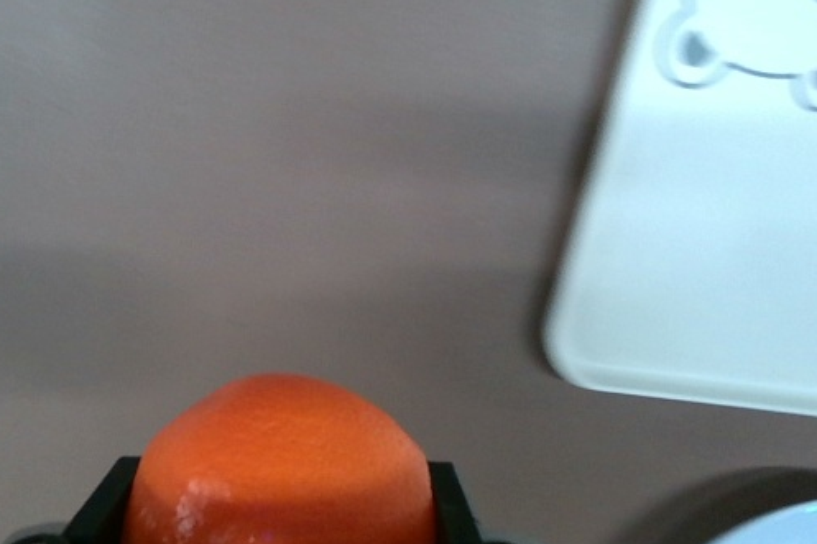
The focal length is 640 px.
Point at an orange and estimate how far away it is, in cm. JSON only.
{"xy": [278, 525], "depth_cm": 11.5}
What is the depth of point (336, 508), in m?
0.118
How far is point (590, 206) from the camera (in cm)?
31.0
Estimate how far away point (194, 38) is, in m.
0.278
